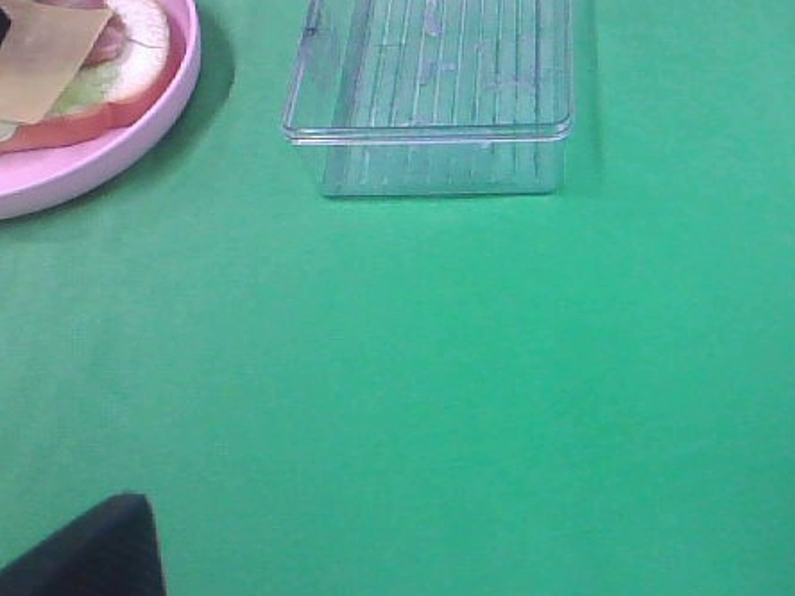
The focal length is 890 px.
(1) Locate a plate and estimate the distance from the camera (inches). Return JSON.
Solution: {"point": [22, 201], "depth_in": 17}
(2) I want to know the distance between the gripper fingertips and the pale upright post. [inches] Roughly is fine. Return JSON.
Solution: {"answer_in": null}
